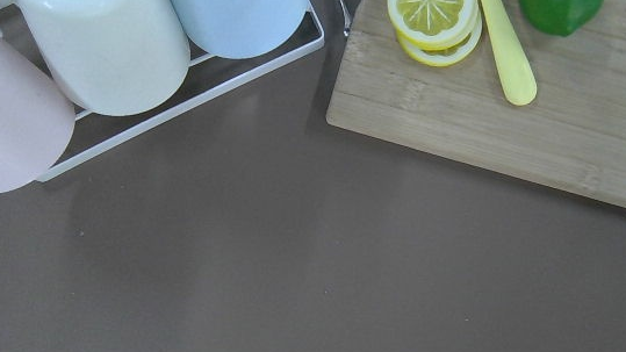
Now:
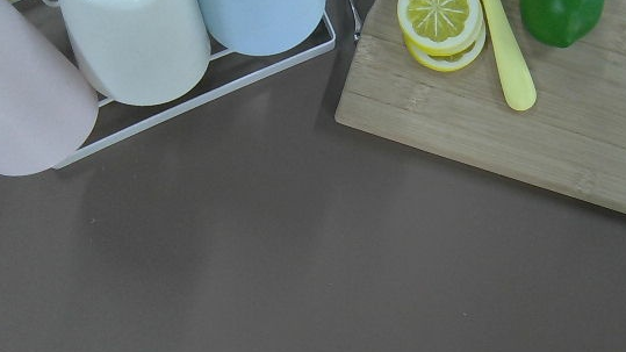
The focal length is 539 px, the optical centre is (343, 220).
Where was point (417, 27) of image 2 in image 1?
[408, 20]
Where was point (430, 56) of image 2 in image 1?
[423, 51]
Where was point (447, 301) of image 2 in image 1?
[449, 306]
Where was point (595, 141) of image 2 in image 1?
[600, 134]
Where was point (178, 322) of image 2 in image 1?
[171, 335]
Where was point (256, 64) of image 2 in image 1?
[240, 67]
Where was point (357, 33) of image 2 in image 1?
[346, 29]
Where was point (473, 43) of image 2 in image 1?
[468, 35]
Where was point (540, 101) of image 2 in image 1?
[541, 94]
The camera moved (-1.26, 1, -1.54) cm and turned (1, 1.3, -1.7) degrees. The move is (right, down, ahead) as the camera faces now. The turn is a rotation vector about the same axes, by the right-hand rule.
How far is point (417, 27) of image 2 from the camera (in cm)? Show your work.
Match in image 1: (408, 20)
Lens distortion: small
Corrected for the turn = (408, 20) rotated by (-1, -1.3, 1.7) degrees = (401, 33)
Disparity in x = 401 − 417 = -16 px
Pixels from centre = 401 − 343 = 58 px
Depth = (focal length × move right − pixels from centre × move ahead) / disparity = (539 × (-1.26) − 58 × (-1.54)) / (-16) = (-679.14 − (-89.32)) / (-16) = -589.82 / (-16) = 36.9 cm
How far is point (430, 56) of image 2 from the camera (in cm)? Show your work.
Match in image 1: (423, 51)
Lens distortion: small
Corrected for the turn = (423, 51) rotated by (-1, -1.3, 1.7) degrees = (415, 64)
Disparity in x = 415 − 430 = -15 px
Pixels from centre = 415 − 343 = 72 px
Depth = (focal length × move right − pixels from centre × move ahead) / disparity = (539 × (-1.26) − 72 × (-1.54)) / (-15) = (-679.14 − (-110.88)) / (-15) = -568.26 / (-15) = 37.9 cm
